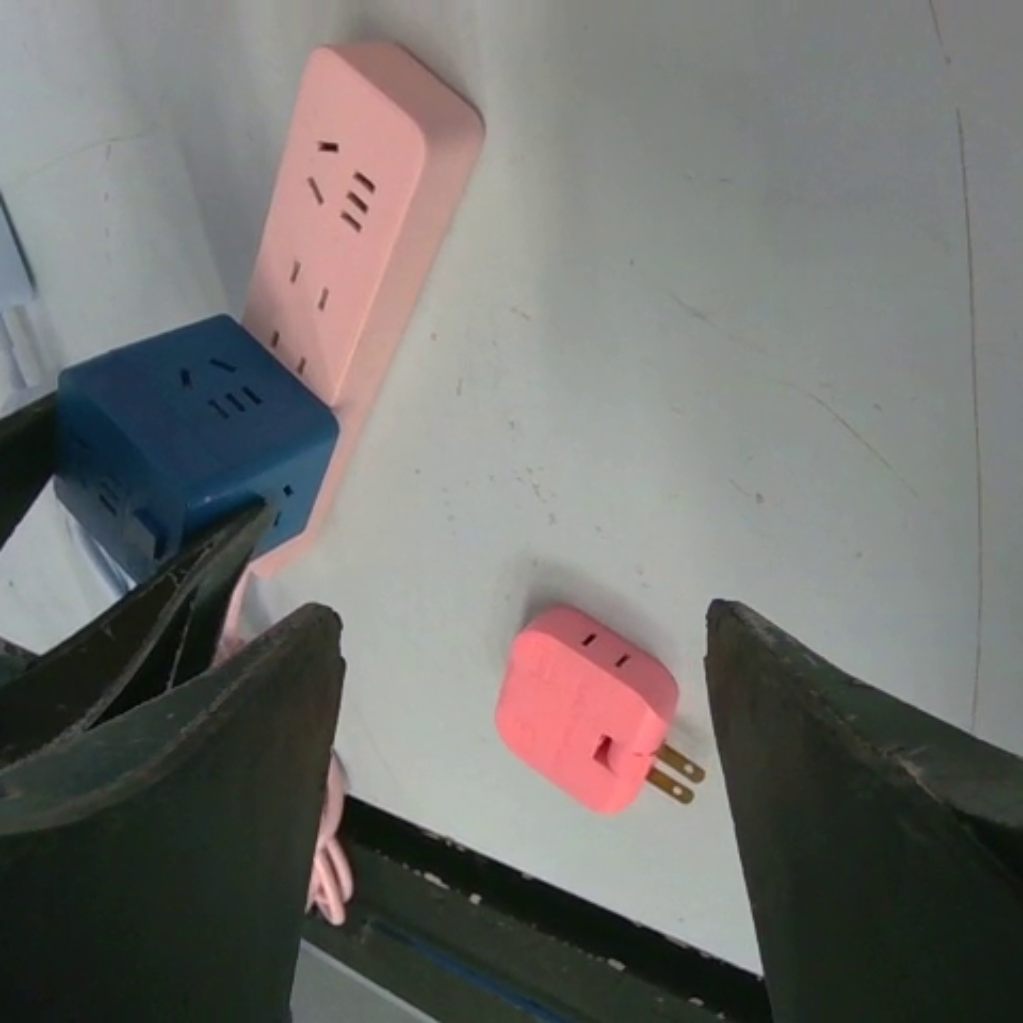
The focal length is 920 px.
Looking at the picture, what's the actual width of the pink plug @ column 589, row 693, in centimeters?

7.3 centimeters wide.

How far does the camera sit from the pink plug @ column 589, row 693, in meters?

0.295 meters or so.

